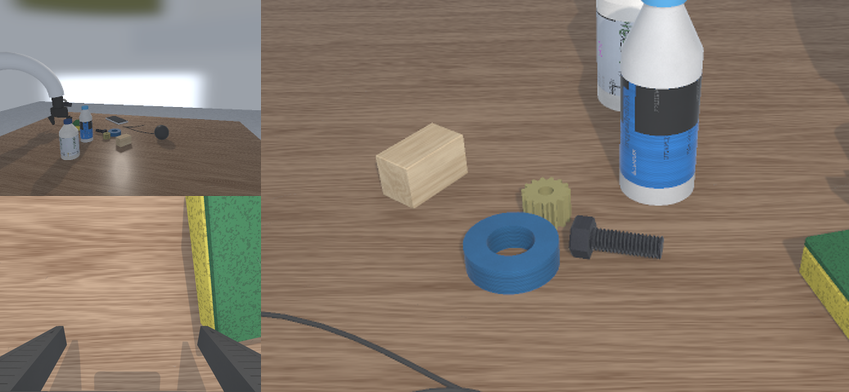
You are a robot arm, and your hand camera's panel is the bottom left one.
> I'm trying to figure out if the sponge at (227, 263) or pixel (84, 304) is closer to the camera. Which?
The sponge at (227, 263).
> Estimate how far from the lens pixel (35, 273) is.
10.9 cm.
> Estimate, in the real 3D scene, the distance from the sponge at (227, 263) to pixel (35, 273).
12.4 cm.
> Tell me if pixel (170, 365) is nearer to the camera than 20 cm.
Yes.
